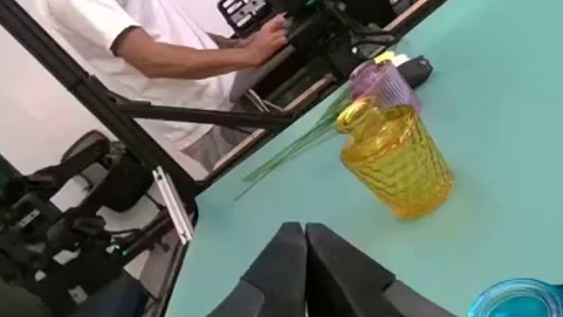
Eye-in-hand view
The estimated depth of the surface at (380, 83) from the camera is 45.6 cm.
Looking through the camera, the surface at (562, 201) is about 28.6 cm away.
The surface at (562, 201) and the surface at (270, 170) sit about 43.2 cm from each other.
